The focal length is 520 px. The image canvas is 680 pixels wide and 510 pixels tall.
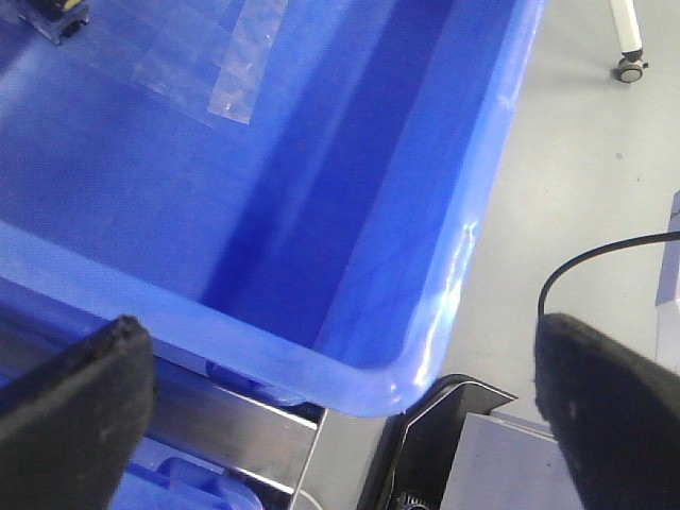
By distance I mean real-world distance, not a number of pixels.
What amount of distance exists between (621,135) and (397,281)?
1370 millimetres

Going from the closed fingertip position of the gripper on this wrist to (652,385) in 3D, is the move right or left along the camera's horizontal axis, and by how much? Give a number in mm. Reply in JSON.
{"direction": "right", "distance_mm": 49}

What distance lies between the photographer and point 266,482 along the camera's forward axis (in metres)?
0.285

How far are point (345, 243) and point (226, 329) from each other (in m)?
0.199

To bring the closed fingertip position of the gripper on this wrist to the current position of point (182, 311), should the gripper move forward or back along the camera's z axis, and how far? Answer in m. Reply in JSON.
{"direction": "forward", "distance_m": 0.051}

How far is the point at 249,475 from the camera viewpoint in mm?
285

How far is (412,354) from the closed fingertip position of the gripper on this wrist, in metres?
0.073

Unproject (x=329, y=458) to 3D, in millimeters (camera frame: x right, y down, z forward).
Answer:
(-20, 411, 963)

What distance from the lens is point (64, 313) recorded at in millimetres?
175

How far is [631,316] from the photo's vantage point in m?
1.203

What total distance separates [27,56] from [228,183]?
0.496 ft

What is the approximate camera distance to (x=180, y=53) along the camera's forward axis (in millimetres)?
378

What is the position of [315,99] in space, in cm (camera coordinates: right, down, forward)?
(-1.9, -10.2, 39.6)

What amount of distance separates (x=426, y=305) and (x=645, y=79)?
1.557 m

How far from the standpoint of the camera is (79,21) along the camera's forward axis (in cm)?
35.3

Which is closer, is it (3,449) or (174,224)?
(3,449)

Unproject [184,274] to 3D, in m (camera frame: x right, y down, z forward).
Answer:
(-0.097, 0.025, 0.324)

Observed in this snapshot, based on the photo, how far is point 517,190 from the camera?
1.272m

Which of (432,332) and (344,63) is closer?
(432,332)

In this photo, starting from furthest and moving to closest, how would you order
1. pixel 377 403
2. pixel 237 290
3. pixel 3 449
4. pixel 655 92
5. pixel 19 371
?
pixel 655 92
pixel 237 290
pixel 19 371
pixel 377 403
pixel 3 449

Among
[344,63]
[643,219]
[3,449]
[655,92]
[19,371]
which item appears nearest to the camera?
[3,449]

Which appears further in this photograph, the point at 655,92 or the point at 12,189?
the point at 655,92

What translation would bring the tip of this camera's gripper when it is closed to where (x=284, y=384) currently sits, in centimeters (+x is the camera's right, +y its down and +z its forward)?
(-1.8, 1.5, 5.1)

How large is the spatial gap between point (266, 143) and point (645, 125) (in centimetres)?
135.1

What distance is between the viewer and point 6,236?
0.162m

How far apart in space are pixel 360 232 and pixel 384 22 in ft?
0.617

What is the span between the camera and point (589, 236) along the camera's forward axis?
126.1cm
